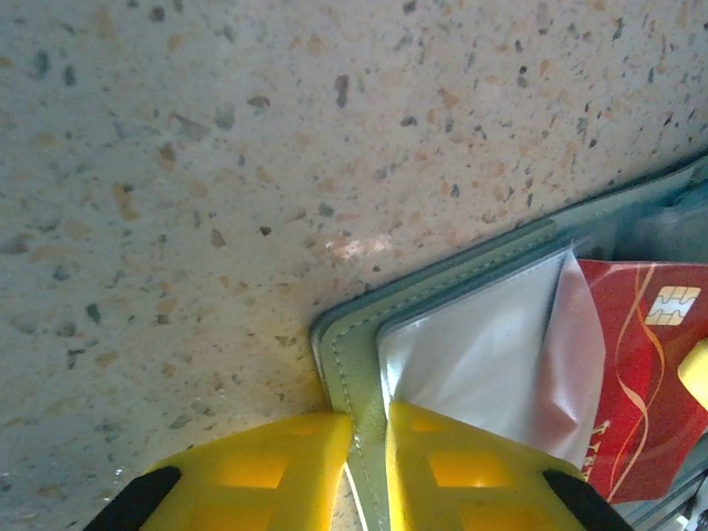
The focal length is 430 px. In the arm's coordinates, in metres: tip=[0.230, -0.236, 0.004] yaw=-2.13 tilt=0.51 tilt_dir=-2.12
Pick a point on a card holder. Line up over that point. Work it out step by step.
Card holder: pixel (351, 360)
Going straight down, the gripper lands at: (359, 423)
Error right in the picture: about -0.004 m
Error up in the picture: about 0.021 m
Picture right, in the arm's axes = (cos(yaw), sin(yaw)) = (cos(-2.13), sin(-2.13)) = (-0.531, -0.848)
Picture up, in the arm's axes = (-sin(yaw), cos(yaw)) = (0.848, -0.531)
Move = error right * picture right + error up * picture up = -0.004 * (-0.531, -0.848) + 0.021 * (0.848, -0.531) = (0.020, -0.008) m
New position = tip + move = (0.230, -0.236) + (0.020, -0.008) = (0.250, -0.244) m
Distance to move = sqrt(0.020^2 + (-0.008)^2) = 0.022 m
Lined up before the move (within 0.02 m)? 0.022 >= 0.02, so no
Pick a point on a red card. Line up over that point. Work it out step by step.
Red card: pixel (647, 376)
Going straight down, the gripper lands at: (359, 423)
Error right in the picture: about 0.070 m
Error up in the picture: about 0.000 m
Picture right, in the arm's axes = (cos(yaw), sin(yaw)) = (cos(-2.13), sin(-2.13)) = (-0.531, -0.848)
Picture up, in the arm's axes = (-sin(yaw), cos(yaw)) = (0.848, -0.531)
Move = error right * picture right + error up * picture up = 0.070 * (-0.531, -0.848) + 0.000 * (0.848, -0.531) = (-0.037, -0.059) m
New position = tip + move = (0.230, -0.236) + (-0.037, -0.059) = (0.193, -0.295) m
Distance to move = sqrt((-0.037)^2 + (-0.059)^2) = 0.070 m
Lined up before the move (within 0.02 m)? 0.070 >= 0.02, so no
